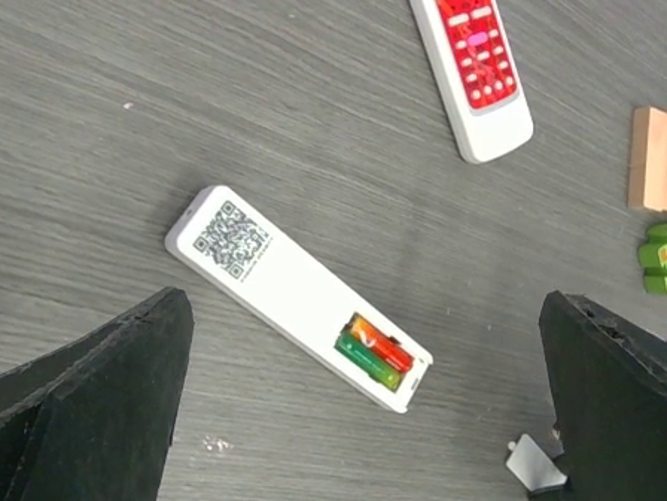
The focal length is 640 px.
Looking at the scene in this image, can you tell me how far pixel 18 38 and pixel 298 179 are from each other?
0.13 metres

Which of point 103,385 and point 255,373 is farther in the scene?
point 255,373

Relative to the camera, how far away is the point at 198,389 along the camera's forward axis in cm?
30.1

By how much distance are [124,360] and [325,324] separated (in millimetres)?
200

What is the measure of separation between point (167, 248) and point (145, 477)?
17.5cm

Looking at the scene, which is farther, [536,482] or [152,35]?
[536,482]

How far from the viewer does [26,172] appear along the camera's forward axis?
265 mm

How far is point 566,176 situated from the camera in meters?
0.42

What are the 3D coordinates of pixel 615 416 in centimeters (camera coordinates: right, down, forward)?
(4.8, 2.8, 10.5)

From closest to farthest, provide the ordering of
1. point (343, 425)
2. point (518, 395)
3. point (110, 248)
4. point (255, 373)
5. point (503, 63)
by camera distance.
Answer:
point (110, 248) → point (255, 373) → point (343, 425) → point (503, 63) → point (518, 395)

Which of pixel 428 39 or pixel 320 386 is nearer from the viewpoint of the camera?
pixel 320 386

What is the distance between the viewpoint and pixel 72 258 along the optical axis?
0.899ft

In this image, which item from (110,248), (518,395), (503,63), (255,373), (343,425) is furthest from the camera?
(518,395)

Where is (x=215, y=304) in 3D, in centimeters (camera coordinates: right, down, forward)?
(-5.4, 2.5, 30.4)

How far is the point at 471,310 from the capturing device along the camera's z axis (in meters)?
0.38

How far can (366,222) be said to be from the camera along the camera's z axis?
0.34 meters

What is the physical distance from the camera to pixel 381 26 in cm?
34.7

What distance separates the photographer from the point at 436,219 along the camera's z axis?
0.37 meters

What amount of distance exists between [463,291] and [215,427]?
0.530 feet

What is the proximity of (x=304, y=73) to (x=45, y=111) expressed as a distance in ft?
0.40

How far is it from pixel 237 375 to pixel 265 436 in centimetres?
3.4

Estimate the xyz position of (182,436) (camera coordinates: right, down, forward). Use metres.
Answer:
(-0.067, 0.083, 0.298)

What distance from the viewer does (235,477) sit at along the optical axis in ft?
1.02
